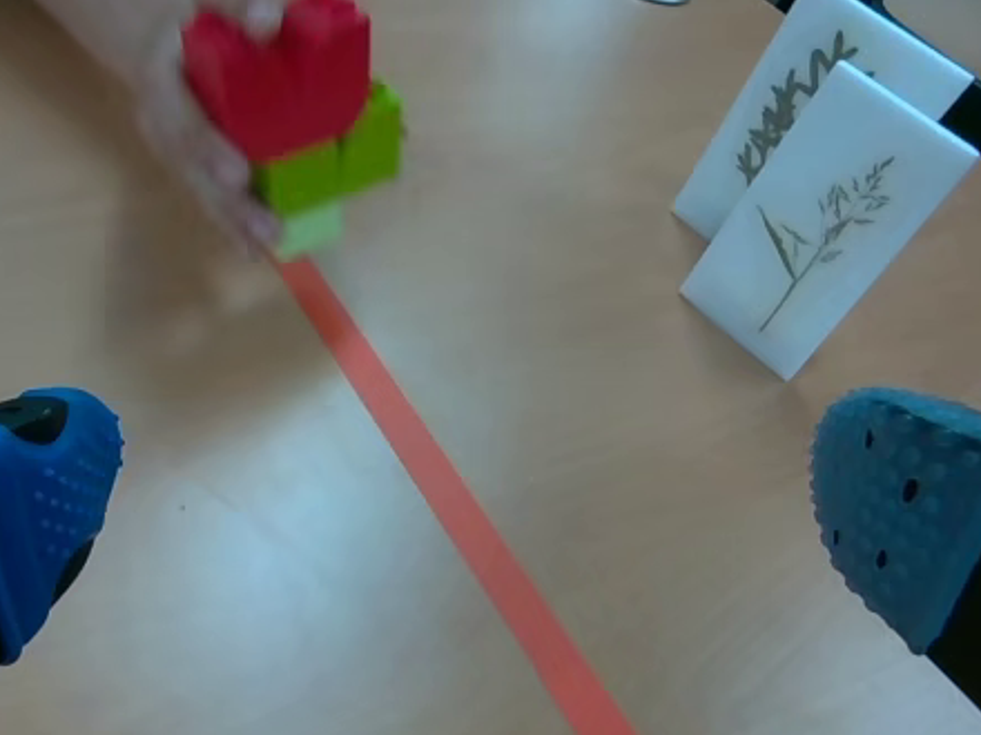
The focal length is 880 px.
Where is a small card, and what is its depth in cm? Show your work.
Location: (863, 168)
Endpoints: (737, 337), (909, 107)
Span in pixels = √((909 - 737)² + (337 - 107)²) = 287 px
Actual span ≈ 13.9 cm
Distance = focal length × actual span / span in pixels = 880 × 13.9 / 287 = 42.6 cm
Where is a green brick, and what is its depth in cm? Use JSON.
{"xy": [308, 230], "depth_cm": 38.2}
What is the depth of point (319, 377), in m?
0.388
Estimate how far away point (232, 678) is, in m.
0.294
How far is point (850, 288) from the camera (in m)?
0.416
